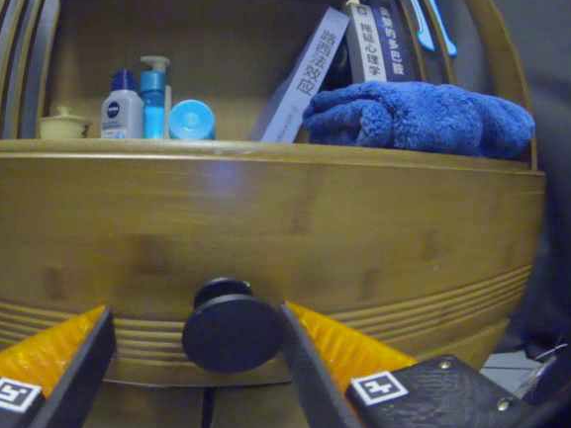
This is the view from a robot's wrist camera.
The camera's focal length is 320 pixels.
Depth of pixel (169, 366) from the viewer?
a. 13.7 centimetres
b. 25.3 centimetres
a. 13.7 centimetres
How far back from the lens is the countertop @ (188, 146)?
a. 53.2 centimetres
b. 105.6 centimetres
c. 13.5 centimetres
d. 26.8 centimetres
c. 13.5 centimetres
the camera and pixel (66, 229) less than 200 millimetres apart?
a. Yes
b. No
a. Yes
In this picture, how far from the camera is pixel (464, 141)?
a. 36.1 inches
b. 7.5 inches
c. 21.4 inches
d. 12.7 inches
b. 7.5 inches
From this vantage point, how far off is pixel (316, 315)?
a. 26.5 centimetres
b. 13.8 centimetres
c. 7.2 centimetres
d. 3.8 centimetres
b. 13.8 centimetres
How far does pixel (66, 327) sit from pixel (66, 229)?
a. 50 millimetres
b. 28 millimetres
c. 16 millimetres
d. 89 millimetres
a. 50 millimetres
